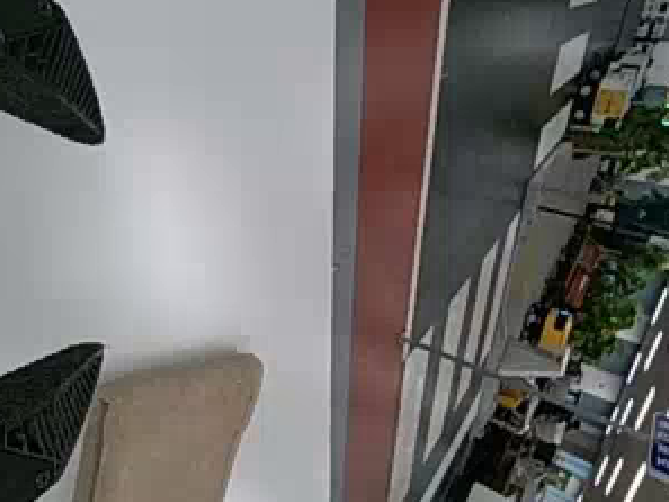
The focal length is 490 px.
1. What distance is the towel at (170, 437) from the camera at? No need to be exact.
41 cm
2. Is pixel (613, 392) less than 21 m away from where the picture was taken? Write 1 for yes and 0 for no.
1
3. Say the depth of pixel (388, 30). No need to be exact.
222 cm
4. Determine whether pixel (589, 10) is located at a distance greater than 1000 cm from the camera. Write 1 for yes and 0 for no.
0
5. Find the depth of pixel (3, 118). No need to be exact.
23 cm
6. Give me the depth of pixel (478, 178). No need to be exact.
424 cm
